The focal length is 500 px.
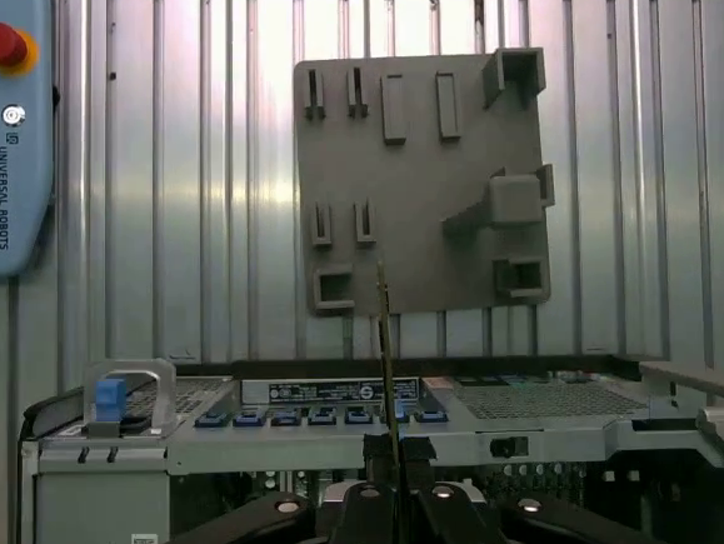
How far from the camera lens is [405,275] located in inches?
16.33

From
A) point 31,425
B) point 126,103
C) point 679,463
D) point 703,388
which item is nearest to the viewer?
point 31,425

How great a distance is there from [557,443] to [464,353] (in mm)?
170

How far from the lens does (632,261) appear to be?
42.9 centimetres

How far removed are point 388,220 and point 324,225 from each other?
0.187ft

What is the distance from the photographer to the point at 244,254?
16.37 inches

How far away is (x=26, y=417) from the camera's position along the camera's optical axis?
246mm

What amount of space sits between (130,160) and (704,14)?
0.522m

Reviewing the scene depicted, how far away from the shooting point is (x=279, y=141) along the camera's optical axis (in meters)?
0.420

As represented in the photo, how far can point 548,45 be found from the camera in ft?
1.420

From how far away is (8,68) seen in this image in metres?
0.378

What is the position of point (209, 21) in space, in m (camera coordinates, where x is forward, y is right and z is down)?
(0.423, -0.132, -0.216)

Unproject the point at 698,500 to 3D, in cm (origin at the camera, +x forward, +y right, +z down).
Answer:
(34.0, 23.4, 15.9)

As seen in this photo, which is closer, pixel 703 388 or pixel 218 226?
pixel 703 388

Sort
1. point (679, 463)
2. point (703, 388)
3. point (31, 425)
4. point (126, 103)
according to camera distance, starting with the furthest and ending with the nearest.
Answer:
point (126, 103) > point (679, 463) > point (703, 388) > point (31, 425)

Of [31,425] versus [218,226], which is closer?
[31,425]

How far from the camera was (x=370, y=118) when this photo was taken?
1.364 feet

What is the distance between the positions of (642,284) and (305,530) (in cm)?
41.6

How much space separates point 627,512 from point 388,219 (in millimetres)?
310

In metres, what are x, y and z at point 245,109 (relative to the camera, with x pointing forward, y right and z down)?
(0.420, -0.099, -0.138)

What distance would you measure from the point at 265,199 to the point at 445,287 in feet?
0.552

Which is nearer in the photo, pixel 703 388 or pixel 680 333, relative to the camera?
pixel 703 388

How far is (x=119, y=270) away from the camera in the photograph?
412 millimetres
